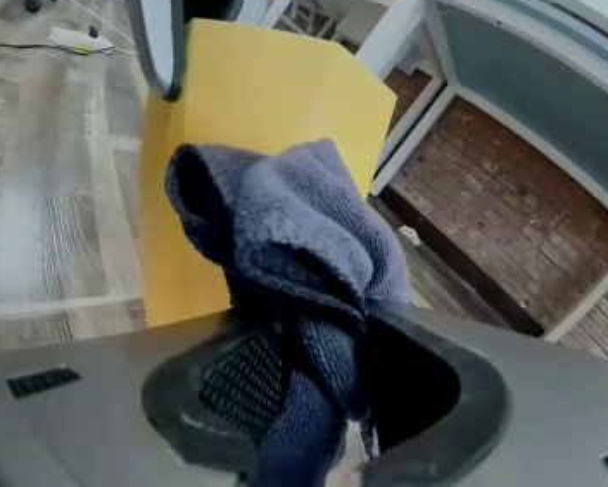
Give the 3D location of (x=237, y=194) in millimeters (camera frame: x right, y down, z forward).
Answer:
(-25, -18, 97)

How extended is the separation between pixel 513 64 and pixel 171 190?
0.848 meters

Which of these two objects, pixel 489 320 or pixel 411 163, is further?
pixel 411 163

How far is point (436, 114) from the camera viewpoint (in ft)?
3.472

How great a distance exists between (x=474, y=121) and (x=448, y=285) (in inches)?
30.57

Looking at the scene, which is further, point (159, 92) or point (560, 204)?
point (560, 204)

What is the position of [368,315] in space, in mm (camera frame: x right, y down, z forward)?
(23, 27, 98)

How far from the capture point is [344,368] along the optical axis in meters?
0.097

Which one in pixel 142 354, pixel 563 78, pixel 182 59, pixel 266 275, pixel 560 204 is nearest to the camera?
pixel 142 354

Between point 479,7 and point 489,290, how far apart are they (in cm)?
116.3

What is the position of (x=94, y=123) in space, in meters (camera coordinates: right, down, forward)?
(-0.457, -0.223, 0.441)

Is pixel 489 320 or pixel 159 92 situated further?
pixel 489 320

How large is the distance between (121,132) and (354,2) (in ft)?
3.416

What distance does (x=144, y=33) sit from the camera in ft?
0.322

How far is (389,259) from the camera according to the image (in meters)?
0.105

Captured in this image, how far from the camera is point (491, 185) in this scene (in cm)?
101.1

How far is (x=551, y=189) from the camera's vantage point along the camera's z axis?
853 mm

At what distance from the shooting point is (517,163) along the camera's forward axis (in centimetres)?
92.2

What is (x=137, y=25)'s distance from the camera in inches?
3.85

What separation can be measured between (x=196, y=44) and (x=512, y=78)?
2.968ft

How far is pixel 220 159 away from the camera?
99 millimetres

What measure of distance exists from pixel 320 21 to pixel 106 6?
1.442 metres

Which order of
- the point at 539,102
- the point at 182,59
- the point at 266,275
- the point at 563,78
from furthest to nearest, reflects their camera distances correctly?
the point at 539,102 > the point at 563,78 > the point at 182,59 > the point at 266,275
